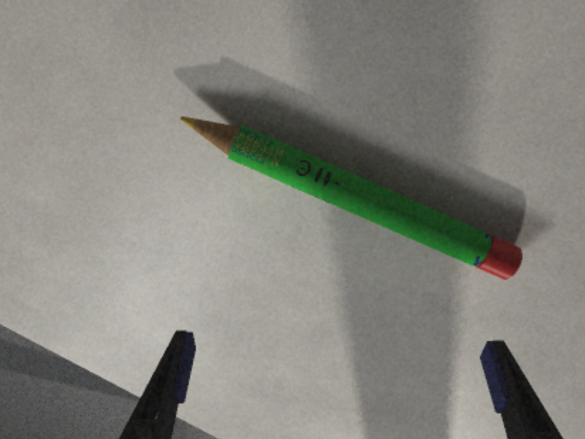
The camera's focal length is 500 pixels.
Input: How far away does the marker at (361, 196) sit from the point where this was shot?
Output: 7.4 in
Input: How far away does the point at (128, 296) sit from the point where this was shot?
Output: 10.9 in
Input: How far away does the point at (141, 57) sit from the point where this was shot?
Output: 7.4 in
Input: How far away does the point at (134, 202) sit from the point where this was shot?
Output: 9.2 in
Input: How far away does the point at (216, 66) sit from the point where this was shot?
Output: 7.2 in
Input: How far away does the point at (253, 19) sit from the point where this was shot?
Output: 6.7 in
